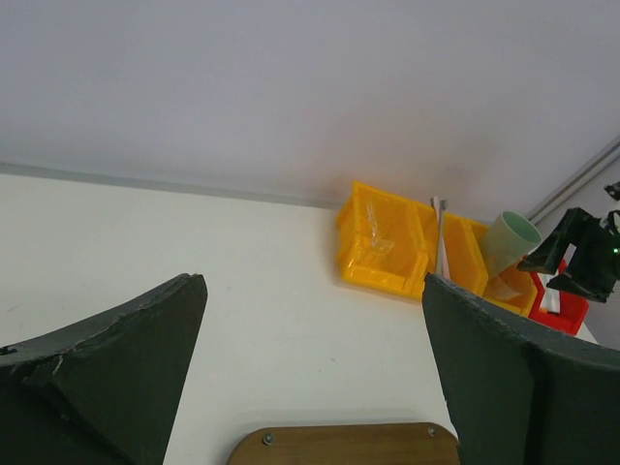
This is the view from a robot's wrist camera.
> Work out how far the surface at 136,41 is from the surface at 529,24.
53.8 cm
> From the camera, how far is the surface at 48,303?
43.6 cm
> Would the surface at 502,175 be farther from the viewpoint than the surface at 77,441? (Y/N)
Y
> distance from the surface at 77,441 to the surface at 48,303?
44.6 cm
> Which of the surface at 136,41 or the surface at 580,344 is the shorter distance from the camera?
The surface at 580,344
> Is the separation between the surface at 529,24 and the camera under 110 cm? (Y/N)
Y
